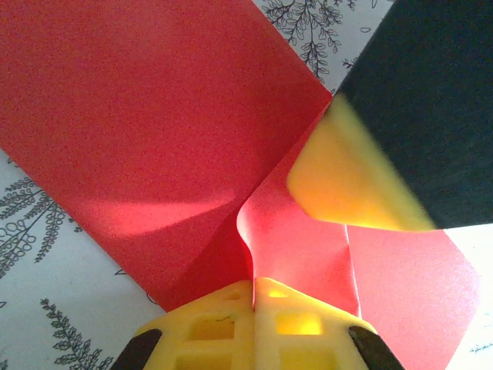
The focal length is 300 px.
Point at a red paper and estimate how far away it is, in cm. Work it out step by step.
Location: (149, 112)
Opposite edges: (8, 154), (283, 154)
Apparent size = 283 − 8 = 275 px
Actual size ≈ 8.5 cm
Distance = focal length × actual size / apparent size = 300 × 8.5 / 275 = 9.3 cm
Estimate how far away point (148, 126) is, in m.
0.097
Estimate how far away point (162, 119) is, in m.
0.099
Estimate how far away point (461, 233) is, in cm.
12.6
